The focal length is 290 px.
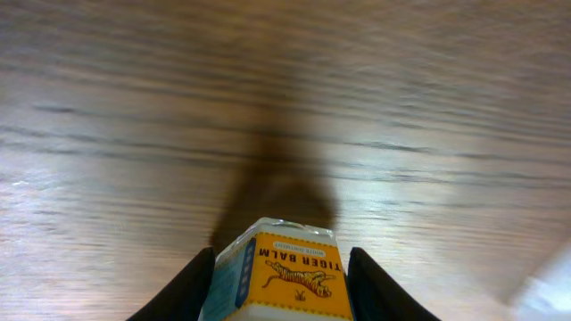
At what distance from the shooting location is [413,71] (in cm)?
7.6

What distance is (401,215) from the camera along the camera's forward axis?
10.4cm

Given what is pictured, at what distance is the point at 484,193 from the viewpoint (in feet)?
0.342

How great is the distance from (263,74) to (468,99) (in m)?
0.059

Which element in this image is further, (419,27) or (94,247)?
(94,247)

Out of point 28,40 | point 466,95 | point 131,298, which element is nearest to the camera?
point 28,40

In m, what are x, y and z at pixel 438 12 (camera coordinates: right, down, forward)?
(0.037, -0.036, 0.069)

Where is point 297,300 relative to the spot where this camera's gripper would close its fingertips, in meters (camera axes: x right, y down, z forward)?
(0.003, -0.002, -0.030)

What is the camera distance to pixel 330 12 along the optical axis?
66 mm

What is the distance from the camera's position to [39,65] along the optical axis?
63 millimetres

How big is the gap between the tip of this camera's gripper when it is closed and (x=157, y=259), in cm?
4.3

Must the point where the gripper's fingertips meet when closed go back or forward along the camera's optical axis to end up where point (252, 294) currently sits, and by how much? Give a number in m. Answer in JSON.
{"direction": "back", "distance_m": 0.031}

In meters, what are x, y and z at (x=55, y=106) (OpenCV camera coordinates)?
(-0.055, -0.013, 0.068)

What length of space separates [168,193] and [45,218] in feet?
0.118

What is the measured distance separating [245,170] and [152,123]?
28 mm

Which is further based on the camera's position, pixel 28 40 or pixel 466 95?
pixel 466 95

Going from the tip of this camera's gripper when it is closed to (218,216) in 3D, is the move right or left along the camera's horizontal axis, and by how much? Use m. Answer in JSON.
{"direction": "left", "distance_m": 0.021}

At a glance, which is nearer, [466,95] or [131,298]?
[466,95]

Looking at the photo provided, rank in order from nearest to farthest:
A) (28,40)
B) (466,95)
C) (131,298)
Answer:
1. (28,40)
2. (466,95)
3. (131,298)

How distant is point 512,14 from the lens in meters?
0.072

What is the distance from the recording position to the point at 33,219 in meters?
0.083

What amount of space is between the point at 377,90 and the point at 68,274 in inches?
4.52

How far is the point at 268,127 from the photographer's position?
78 mm

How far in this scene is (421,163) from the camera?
93 millimetres

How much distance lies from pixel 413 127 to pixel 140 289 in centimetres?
11.0

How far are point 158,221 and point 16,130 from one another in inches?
1.66

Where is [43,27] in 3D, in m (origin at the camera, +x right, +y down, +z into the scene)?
(-0.051, -0.028, 0.060)
